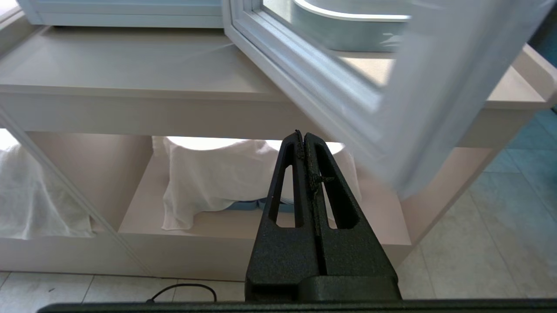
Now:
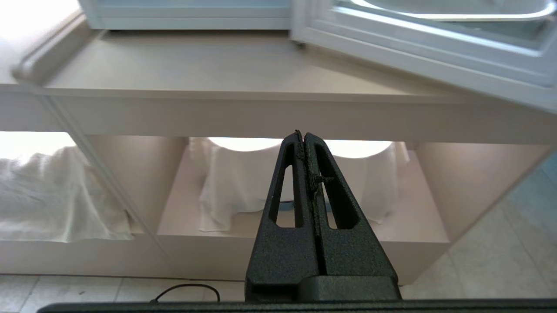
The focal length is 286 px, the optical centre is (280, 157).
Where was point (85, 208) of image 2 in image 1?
[45, 205]
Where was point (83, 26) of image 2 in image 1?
[22, 21]
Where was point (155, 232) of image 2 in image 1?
[116, 230]
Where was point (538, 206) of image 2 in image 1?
[514, 209]
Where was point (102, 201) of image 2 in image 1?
[62, 198]
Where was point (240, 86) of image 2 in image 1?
[169, 85]
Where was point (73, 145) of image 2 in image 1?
hidden
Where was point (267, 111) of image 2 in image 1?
[199, 110]
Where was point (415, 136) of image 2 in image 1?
hidden
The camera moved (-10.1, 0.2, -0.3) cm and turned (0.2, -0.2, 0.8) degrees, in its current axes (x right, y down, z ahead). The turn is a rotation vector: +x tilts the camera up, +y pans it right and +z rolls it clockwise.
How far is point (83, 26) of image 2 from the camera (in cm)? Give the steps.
Same point in image 1: (22, 21)
Lens distortion: small
Corrected for the turn = (22, 21) rotated by (-0.2, 0.2, -0.8) degrees = (22, 26)
Disparity in x = 22 - 83 = -61 px
Pixels from centre = 22 - 280 = -258 px
Depth = (focal length * move right - pixels from centre * move ahead) / disparity = (286 * (-10.1) - (-258) * (-0.3)) / (-61) = (-2888.6 - 77.4) / (-61) = -2966 / (-61) = 48.6 cm
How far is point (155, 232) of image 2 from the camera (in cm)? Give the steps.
Same point in image 1: (116, 230)
Lens distortion: small
Corrected for the turn = (116, 230) rotated by (-0.2, 0.2, -0.8) degrees = (118, 233)
Disparity in x = 118 - 155 = -37 px
Pixels from centre = 118 - 280 = -162 px
Depth = (focal length * move right - pixels from centre * move ahead) / disparity = (286 * (-10.1) - (-162) * (-0.3)) / (-37) = (-2888.6 - 48.6) / (-37) = -2937.2 / (-37) = 79.4 cm
